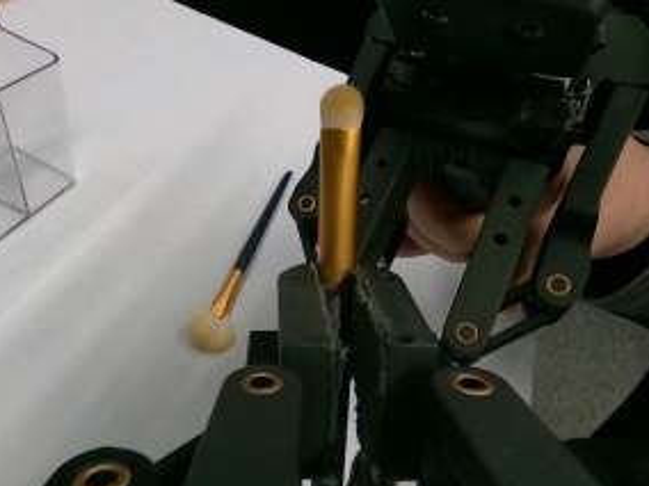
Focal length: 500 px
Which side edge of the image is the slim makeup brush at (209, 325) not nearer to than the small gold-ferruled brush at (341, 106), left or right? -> right
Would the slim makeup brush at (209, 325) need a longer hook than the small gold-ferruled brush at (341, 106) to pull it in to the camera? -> yes
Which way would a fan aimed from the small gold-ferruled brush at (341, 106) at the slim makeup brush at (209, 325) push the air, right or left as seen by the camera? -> left
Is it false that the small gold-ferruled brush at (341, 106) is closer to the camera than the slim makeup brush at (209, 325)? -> no
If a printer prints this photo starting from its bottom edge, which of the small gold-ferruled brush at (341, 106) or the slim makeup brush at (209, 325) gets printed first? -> the slim makeup brush
